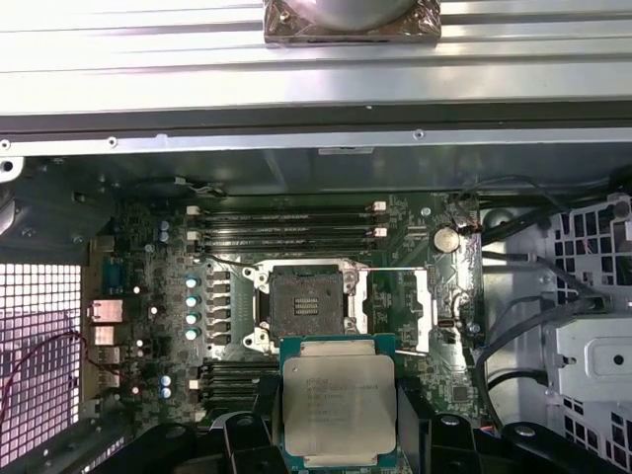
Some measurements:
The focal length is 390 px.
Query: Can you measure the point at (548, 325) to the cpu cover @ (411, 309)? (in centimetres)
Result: 10.0 cm
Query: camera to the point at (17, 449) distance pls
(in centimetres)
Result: 22.2 cm
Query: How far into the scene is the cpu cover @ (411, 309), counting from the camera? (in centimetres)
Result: 31.4 cm
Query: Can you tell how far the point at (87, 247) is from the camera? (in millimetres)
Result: 293 mm
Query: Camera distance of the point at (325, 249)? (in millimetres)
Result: 317 mm
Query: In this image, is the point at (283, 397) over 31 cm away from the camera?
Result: no
